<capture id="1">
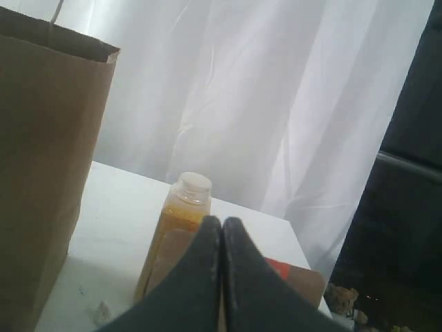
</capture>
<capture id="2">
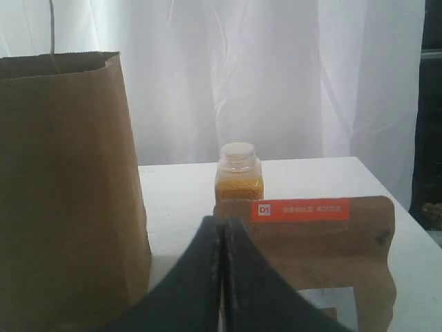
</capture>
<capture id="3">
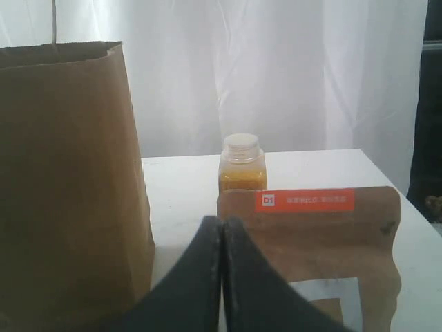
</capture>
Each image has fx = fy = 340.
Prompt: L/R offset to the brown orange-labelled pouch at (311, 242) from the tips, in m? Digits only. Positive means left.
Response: -0.062

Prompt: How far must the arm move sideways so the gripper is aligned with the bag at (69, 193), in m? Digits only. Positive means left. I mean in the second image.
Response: 0.106

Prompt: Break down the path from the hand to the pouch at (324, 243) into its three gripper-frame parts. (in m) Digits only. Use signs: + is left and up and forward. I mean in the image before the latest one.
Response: [-0.071, -0.066, 0.091]

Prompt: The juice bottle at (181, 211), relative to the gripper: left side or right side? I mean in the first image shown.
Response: left

